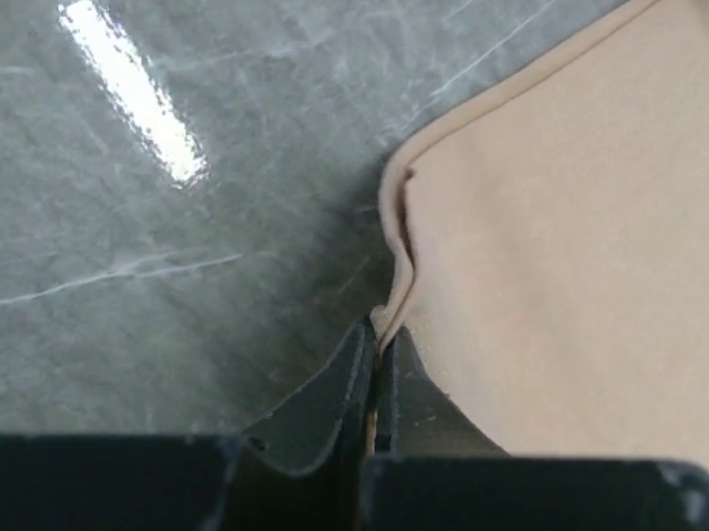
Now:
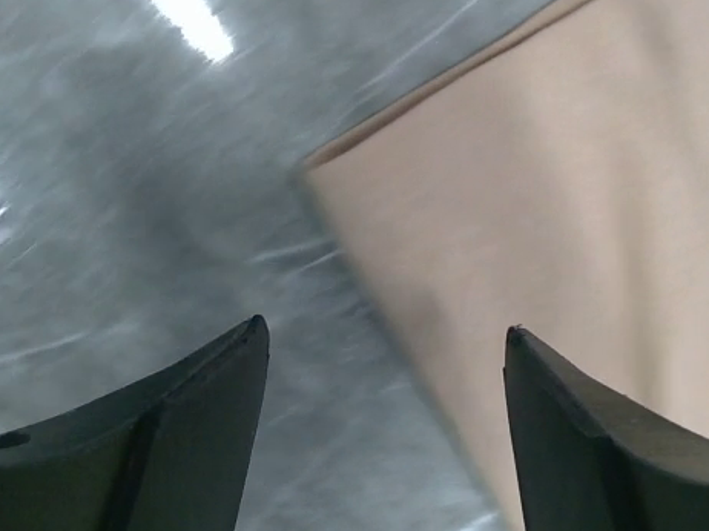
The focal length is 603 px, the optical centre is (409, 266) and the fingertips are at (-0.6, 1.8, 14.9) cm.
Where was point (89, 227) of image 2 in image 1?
[255, 174]
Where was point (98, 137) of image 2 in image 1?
[268, 112]
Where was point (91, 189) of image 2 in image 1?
[259, 147]
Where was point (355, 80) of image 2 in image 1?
[425, 90]
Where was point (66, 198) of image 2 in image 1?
[243, 152]
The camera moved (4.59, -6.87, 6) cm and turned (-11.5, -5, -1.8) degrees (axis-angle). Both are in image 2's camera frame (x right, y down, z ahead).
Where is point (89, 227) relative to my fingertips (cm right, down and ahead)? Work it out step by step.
Match in image 1: (255, 174)
Lens distortion: small
Without the rotation = (255, 174) rotated by (11.5, 5, 1.8) degrees = (308, 43)
Disparity in x = 308 - 89 = 219 px
Pixels from centre = 308 - 409 = -101 px
Depth = (focal length * move right - pixels from centre * move ahead) / disparity = (603 * 4.59 - (-101) * 6) / 219 = (2767.77 - (-606)) / 219 = 3373.77 / 219 = 15.4 cm
Right of the camera = (x - centre x) * depth / focal length = (89 - 409) * 15.4 / 603 = -8.2 cm
Down from the camera = (y - centre y) * depth / focal length = (227 - 266) * 15.4 / 603 = -1.0 cm
From the fingertips = (right, down, depth) - fingertips = (-8.2, -1.0, 15.4) - (-0.6, 1.8, 14.9) = (-7.6, -2.8, 0.5) cm
Is that point where the fingertips would close? no
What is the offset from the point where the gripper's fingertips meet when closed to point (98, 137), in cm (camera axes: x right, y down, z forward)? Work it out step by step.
Match in image 1: (268, 112)
Lens distortion: small
Without the rotation = (268, 112) rotated by (11.5, 5, 1.8) degrees = (321, -26)
Disparity in x = 321 - 98 = 223 px
Pixels from centre = 321 - 409 = -88 px
Depth = (focal length * move right - pixels from centre * move ahead) / disparity = (603 * 4.59 - (-88) * 6) / 223 = (2767.77 - (-528)) / 223 = 3295.77 / 223 = 14.8 cm
Right of the camera = (x - centre x) * depth / focal length = (98 - 409) * 14.8 / 603 = -7.6 cm
Down from the camera = (y - centre y) * depth / focal length = (137 - 266) * 14.8 / 603 = -3.2 cm
From the fingertips = (right, down, depth) - fingertips = (-7.6, -3.2, 14.8) - (-0.6, 1.8, 14.9) = (-7.0, -5.0, -0.1) cm
Is that point where the fingertips would close? no
